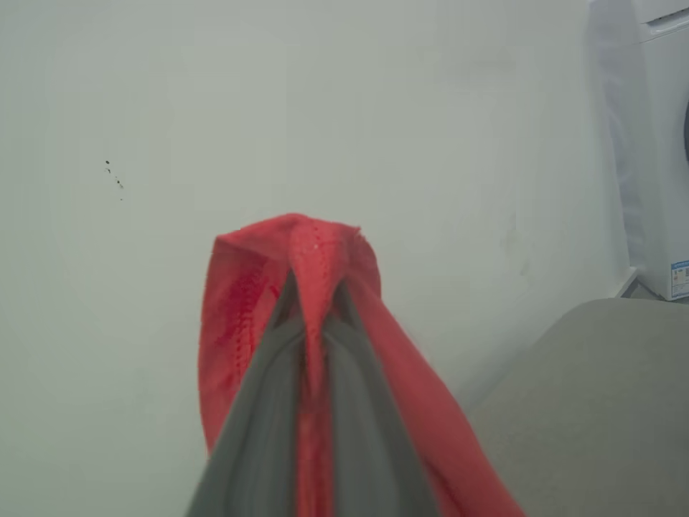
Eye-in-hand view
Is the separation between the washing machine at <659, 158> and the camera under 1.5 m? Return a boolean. true
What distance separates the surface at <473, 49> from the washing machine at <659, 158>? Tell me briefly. My estimate is 0.552 m.
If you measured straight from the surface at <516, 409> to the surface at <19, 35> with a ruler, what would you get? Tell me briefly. The distance is about 0.764 m.
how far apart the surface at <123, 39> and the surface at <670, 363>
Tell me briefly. Straight line: 0.820 m.
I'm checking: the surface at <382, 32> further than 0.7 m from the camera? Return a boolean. false
